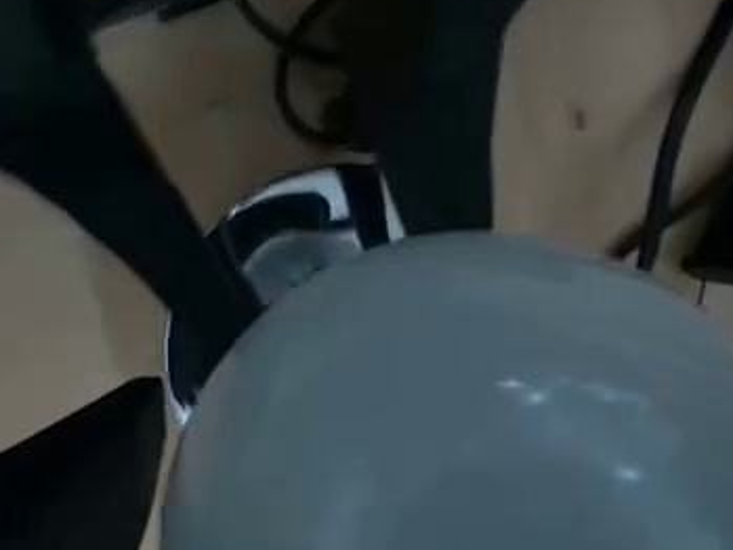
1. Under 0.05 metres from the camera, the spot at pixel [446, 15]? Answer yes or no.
no
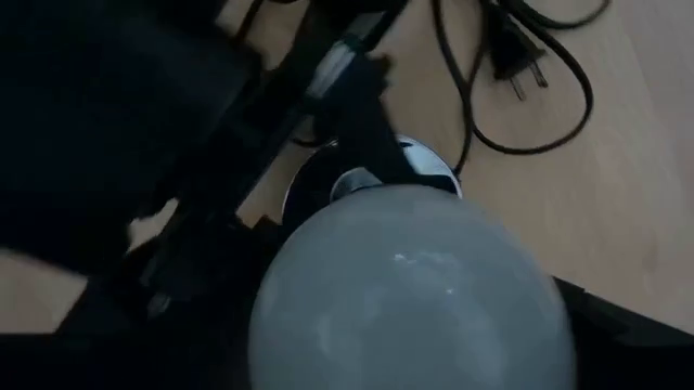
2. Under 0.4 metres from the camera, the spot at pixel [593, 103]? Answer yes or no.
yes
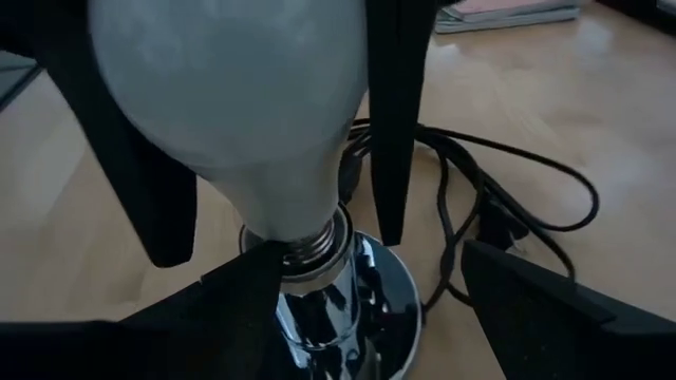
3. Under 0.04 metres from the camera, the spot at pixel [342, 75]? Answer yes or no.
no
